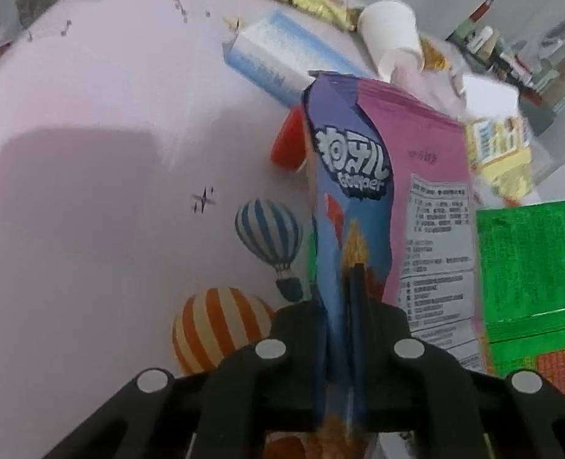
From the viewpoint of this photo, pixel 97,246 is one hundred sixty-two millimetres away.
From the camera's viewpoint, the farther of pixel 165,243 and pixel 182,69 is pixel 182,69.
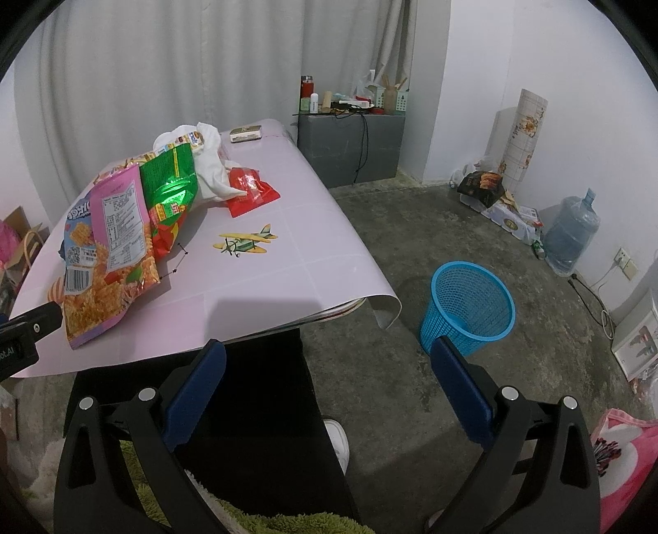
From the viewpoint of this photo, pixel 422,157 is one thousand two hundred ninety-two millimetres away.
From the camera's viewpoint, the farther of pixel 405,344 and pixel 503,181 is pixel 503,181.
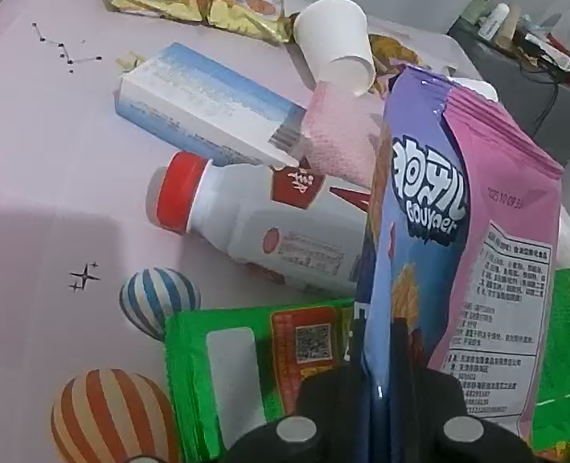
From the viewpoint of this photo, pixel 190,60 is three hundred forty-two millimetres away.
From the camera's viewpoint, the farther of pixel 133,354 and pixel 195,108 is pixel 195,108.
